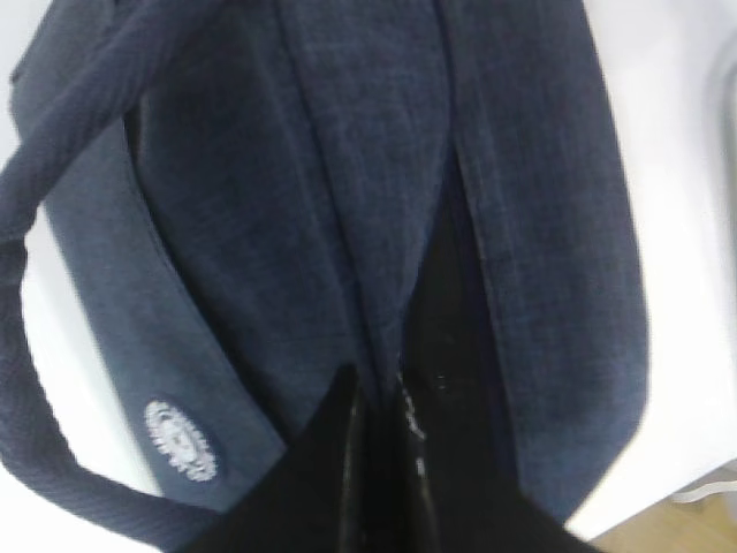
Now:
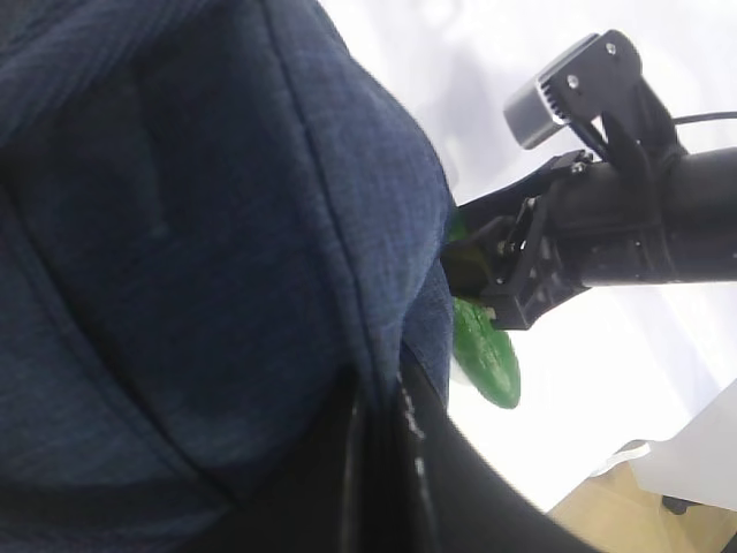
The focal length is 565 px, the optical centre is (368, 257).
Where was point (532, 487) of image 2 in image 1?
[609, 485]
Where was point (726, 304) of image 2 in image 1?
out of view
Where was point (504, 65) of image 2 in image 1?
[626, 49]
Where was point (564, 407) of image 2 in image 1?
[653, 409]
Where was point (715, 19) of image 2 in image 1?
out of view
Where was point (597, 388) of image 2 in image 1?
[691, 396]
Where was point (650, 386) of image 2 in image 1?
out of view
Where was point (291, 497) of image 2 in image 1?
on the gripper
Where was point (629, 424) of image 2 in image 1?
[723, 438]
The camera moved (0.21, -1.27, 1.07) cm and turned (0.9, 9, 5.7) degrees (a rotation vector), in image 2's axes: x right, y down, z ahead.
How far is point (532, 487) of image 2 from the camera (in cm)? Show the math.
In image 1: (609, 485)
Lens distortion: small
With the camera's turn undone = (609, 485) rotated by (-0.9, -9, -5.7) degrees = (531, 463)
Parallax in y = 463 - 487 = -24 px
Pixels from centre = 463 - 257 = 206 px
Depth = (focal length * move down - pixels from centre * move ahead) / parallax = (565 * (-1.27) - 206 * 1.07) / (-24) = (-717.55 - 220.42) / (-24) = -937.97 / (-24) = 39.1 cm
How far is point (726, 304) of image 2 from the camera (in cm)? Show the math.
In image 1: out of view, so can't triangulate
Depth ~ 52.1 cm
